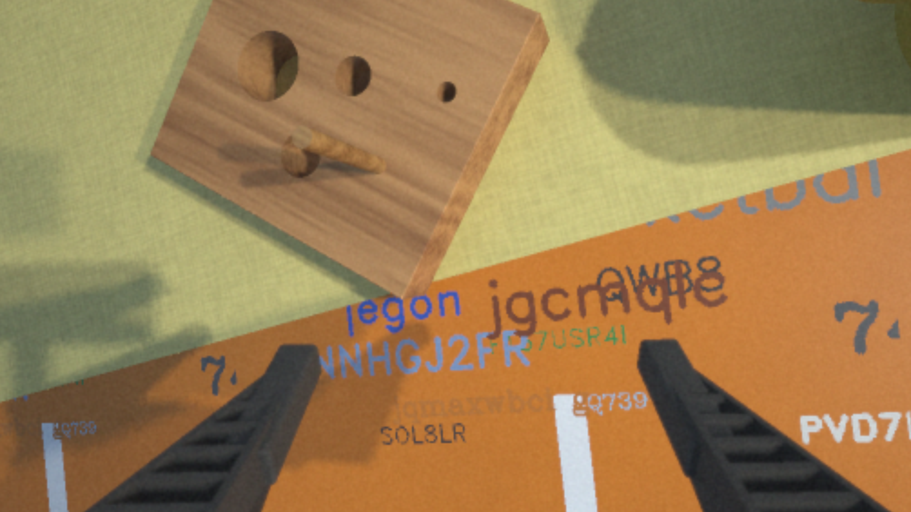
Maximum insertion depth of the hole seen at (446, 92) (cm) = 1
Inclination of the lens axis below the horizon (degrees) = 72
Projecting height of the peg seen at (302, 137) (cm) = 5
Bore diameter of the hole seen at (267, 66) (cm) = 3
